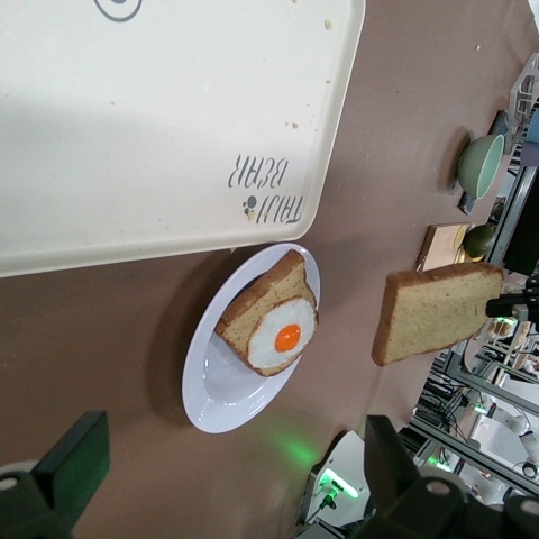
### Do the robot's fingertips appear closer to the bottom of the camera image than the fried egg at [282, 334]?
yes

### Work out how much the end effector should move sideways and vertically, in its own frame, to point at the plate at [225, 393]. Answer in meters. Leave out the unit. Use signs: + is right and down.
(-0.034, 0.093)

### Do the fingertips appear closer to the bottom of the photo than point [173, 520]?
no

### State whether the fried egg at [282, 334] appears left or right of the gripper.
right

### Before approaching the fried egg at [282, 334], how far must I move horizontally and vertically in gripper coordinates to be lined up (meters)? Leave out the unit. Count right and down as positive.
(0.028, 0.029)

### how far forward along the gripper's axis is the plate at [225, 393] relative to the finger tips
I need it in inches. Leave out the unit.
11.8

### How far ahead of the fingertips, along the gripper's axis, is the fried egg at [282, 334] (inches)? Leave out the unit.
12.0

